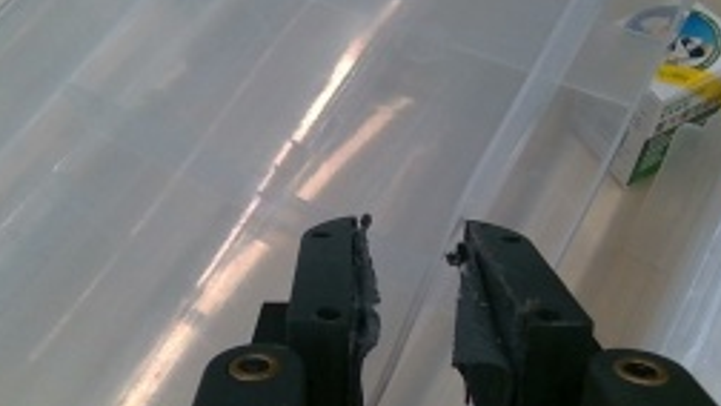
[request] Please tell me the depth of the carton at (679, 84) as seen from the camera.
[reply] It's about 0.246 m away.
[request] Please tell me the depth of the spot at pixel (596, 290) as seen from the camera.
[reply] It's about 0.275 m away.
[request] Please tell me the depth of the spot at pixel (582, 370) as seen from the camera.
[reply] It's about 0.074 m away.
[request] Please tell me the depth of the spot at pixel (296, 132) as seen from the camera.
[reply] It's about 0.324 m away.
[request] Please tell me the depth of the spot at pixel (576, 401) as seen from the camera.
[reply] It's about 0.075 m away.
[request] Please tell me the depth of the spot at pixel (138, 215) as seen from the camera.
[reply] It's about 0.325 m away.
